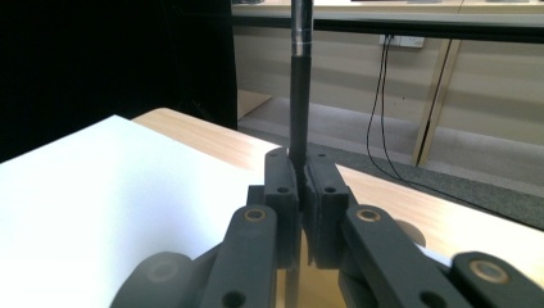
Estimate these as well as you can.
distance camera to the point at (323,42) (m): 1.337
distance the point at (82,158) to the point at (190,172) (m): 0.190
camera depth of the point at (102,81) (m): 0.944
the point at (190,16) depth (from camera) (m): 1.136
